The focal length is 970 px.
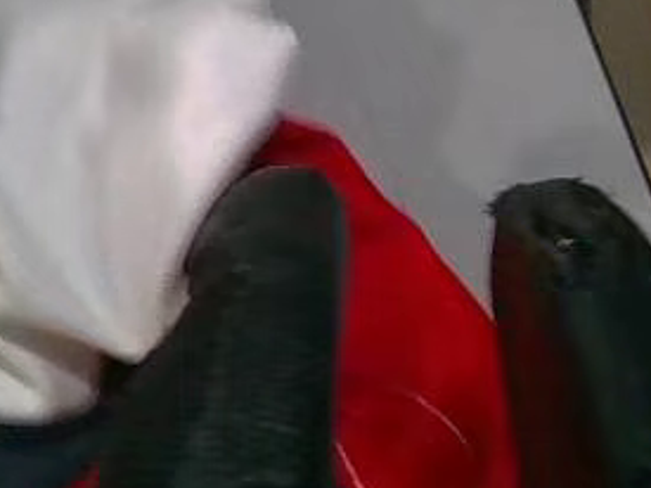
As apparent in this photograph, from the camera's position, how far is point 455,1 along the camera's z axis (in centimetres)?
20.1

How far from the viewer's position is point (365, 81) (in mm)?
197

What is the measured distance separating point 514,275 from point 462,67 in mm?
112

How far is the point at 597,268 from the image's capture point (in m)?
0.08

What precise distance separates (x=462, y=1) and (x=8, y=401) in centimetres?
12.6

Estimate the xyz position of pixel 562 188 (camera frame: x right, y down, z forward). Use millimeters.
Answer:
(23, -5, 93)

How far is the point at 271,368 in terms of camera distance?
66mm

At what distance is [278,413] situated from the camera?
2.50 inches

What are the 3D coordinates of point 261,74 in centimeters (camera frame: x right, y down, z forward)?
(-0.8, -2.3, 13.0)

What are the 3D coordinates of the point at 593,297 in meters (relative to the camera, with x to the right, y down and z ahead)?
(0.021, 0.004, 0.074)

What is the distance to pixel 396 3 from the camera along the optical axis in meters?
0.20

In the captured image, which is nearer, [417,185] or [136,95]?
[136,95]

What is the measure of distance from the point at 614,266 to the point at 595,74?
11.7 centimetres

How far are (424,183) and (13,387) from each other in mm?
90

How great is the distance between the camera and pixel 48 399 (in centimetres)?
12.0

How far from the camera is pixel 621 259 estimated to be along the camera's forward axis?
7.9 cm

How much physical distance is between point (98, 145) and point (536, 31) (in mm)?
105

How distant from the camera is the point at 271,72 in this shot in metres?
0.13

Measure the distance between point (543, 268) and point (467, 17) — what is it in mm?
128
